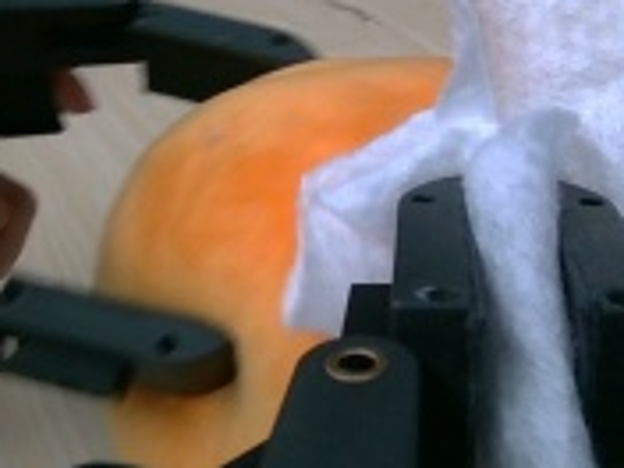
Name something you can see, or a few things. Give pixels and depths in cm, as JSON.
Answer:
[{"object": "wipe", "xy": [593, 115], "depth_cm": 11.9}, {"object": "plush ball", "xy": [203, 200], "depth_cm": 13.1}]

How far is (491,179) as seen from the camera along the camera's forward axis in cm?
9.3

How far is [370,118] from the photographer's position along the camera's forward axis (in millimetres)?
131

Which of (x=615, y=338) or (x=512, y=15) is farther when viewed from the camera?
(x=512, y=15)

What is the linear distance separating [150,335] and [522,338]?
0.065m

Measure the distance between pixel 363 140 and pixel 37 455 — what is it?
0.582 feet

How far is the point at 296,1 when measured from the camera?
0.421 meters

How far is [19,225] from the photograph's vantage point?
8.53 inches

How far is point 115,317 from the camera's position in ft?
0.440

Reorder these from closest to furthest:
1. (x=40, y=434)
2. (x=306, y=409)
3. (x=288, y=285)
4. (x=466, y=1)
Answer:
(x=306, y=409)
(x=288, y=285)
(x=466, y=1)
(x=40, y=434)

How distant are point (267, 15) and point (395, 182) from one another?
0.330m

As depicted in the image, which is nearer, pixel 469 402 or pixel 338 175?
pixel 469 402

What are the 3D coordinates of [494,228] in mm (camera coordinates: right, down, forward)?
(22, -1, 89)

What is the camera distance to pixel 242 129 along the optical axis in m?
0.138

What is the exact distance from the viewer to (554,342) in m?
0.080

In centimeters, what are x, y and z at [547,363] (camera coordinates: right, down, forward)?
(2.5, 1.4, 7.9)

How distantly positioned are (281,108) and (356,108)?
14 millimetres

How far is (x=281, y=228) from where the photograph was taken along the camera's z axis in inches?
4.74
